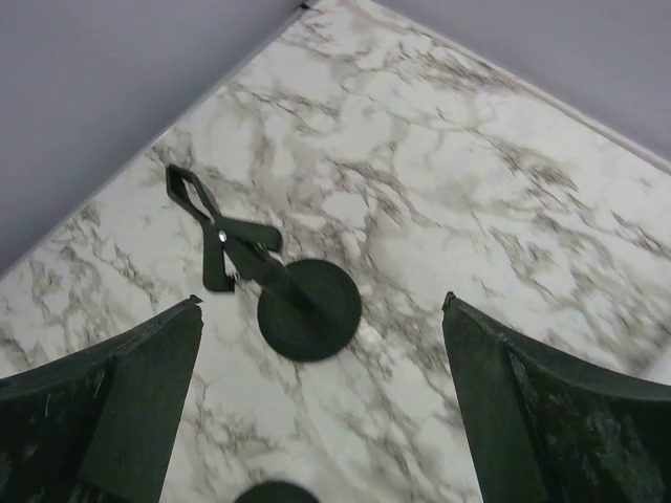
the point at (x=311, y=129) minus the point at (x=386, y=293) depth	0.086 meters
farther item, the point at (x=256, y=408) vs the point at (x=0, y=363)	The point at (x=0, y=363)
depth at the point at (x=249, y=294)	0.454 meters
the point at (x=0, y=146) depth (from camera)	0.464 meters
